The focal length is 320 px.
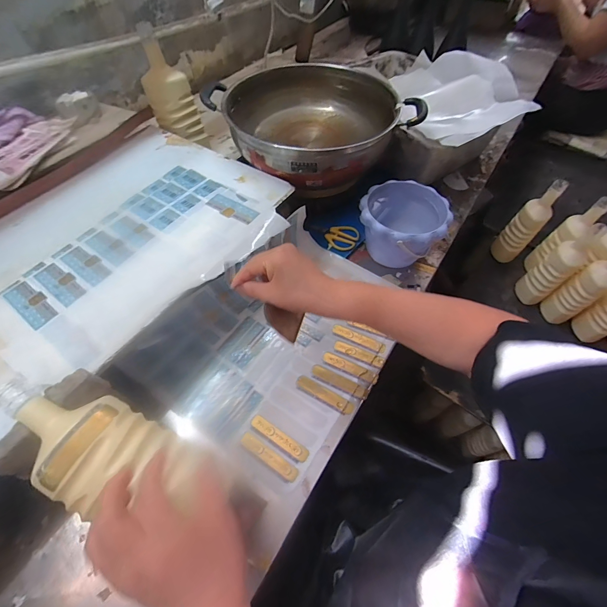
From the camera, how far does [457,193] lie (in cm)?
79.0

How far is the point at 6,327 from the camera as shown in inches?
16.85

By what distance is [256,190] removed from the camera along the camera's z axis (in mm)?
560

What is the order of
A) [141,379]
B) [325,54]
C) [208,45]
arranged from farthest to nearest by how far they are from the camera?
[325,54] > [208,45] > [141,379]

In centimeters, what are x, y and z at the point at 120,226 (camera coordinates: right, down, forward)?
(-29.6, -12.5, 52.0)

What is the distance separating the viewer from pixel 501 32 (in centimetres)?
146.4

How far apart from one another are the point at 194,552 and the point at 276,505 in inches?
7.59

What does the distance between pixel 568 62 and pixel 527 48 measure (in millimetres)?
433

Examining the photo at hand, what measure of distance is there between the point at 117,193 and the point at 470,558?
0.689 m

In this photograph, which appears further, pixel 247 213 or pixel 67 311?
pixel 247 213

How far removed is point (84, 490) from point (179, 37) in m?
1.135

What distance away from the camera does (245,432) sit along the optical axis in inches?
18.06

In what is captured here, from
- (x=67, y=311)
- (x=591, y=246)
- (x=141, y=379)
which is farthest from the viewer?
(x=591, y=246)

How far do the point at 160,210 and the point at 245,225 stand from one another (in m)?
0.154

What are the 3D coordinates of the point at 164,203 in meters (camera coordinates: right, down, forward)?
(-0.242, -0.174, 0.555)

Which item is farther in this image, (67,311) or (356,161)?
(356,161)

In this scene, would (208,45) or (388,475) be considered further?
(208,45)

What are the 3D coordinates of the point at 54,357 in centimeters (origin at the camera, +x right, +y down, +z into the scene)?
(-31.0, 6.7, 39.9)

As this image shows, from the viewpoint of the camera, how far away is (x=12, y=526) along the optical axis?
0.396 metres

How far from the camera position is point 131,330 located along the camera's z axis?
42.2 centimetres

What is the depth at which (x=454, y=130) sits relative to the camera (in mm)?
665

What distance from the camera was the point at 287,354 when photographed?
0.531 meters

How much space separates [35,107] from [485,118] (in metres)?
0.999
